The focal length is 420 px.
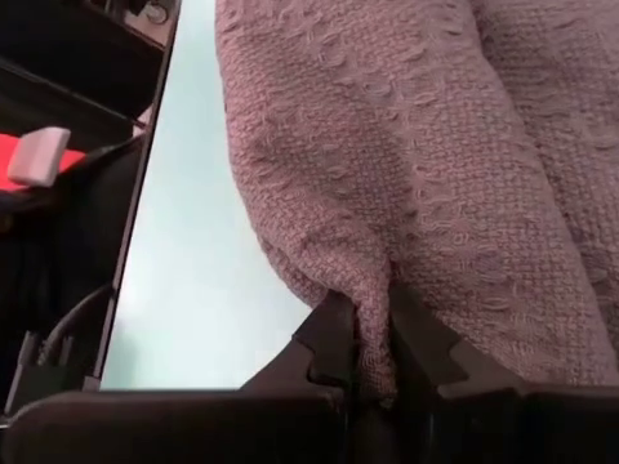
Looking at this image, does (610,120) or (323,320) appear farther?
(610,120)

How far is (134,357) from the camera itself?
0.233m

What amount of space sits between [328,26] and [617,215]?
0.333 ft

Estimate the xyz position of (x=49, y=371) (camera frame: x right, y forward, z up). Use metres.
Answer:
(-0.146, 0.234, -0.078)

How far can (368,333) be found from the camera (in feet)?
0.278

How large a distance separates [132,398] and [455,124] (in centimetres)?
10.1

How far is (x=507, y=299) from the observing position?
99mm

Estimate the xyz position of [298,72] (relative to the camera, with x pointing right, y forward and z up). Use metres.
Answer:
(-0.003, 0.121, 0.046)

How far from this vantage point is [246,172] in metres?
0.112

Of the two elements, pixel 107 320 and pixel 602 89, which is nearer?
pixel 602 89

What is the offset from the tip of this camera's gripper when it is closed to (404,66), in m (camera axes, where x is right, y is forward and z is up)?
(0.014, 0.007, 0.065)

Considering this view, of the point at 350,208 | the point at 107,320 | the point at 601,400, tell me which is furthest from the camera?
the point at 107,320

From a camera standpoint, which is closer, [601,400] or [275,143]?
[601,400]

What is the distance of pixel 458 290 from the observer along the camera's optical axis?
102 millimetres

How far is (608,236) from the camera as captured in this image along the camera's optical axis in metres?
0.118

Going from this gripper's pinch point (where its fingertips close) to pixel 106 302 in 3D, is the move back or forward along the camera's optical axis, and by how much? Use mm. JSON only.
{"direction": "forward", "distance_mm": 157}

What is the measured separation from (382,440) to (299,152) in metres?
0.072

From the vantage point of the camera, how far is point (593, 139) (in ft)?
0.424

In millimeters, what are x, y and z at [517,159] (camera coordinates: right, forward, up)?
(54, 106, 19)

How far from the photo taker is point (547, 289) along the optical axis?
9.9 centimetres

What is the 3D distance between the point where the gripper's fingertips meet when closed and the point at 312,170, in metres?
0.037

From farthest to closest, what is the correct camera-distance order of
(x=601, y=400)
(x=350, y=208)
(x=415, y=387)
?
(x=350, y=208) > (x=415, y=387) > (x=601, y=400)

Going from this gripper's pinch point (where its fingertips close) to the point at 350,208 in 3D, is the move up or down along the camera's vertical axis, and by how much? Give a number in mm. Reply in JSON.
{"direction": "up", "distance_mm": 25}

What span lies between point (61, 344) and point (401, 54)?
240mm

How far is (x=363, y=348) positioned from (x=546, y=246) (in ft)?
0.177

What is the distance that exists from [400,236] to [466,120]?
0.035m

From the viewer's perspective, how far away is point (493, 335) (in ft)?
0.325
